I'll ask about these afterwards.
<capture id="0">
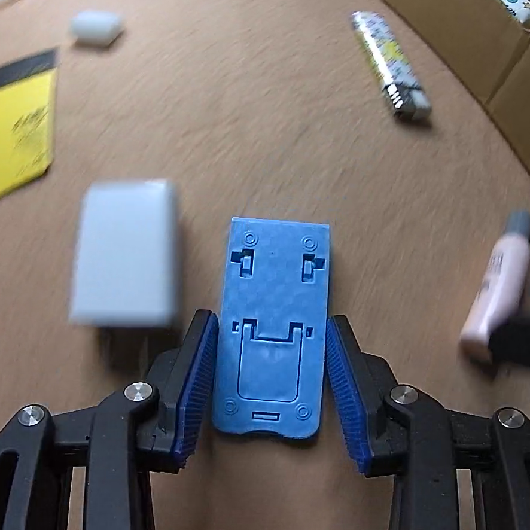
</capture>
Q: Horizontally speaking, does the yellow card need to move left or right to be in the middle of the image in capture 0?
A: right
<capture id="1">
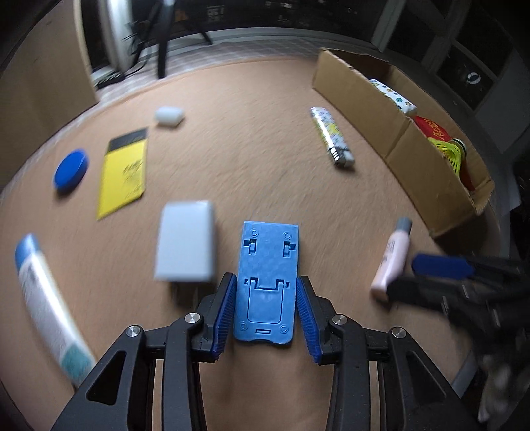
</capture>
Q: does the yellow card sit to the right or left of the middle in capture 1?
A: left
